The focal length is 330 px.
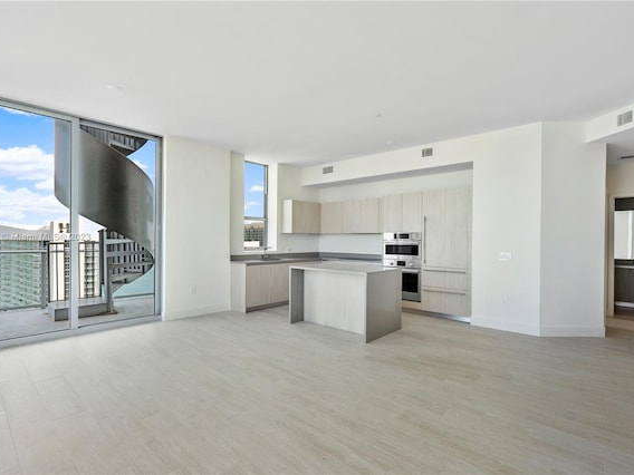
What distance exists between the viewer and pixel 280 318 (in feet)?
17.7

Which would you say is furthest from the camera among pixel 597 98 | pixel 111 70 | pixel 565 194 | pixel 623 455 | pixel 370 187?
pixel 370 187

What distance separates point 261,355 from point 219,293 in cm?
247

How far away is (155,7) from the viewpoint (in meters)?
2.21

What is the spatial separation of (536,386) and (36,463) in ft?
12.2

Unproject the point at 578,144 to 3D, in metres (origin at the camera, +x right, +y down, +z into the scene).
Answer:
(3.51, -1.25, 4.62)

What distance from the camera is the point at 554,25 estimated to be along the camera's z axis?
2.50 metres

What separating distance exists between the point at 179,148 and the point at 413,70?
3.78 meters

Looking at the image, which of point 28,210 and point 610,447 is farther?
point 28,210

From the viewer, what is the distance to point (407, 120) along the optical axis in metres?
4.51

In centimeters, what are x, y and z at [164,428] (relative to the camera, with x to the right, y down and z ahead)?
(-104, 130, 222)

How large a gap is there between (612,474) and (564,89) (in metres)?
3.45

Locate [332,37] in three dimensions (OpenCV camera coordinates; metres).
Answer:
(0.11, -1.56, 2.60)

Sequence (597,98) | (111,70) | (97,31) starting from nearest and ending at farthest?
(97,31) → (111,70) → (597,98)

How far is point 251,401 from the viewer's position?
8.63 ft

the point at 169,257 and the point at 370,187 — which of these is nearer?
the point at 169,257

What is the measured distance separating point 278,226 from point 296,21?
4.93m

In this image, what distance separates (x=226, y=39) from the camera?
261 cm

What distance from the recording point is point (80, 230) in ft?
14.5

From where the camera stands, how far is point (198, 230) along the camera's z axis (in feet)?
18.2

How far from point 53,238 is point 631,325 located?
8.44m

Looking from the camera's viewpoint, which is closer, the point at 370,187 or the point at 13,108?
the point at 13,108

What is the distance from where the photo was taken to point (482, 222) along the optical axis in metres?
5.11
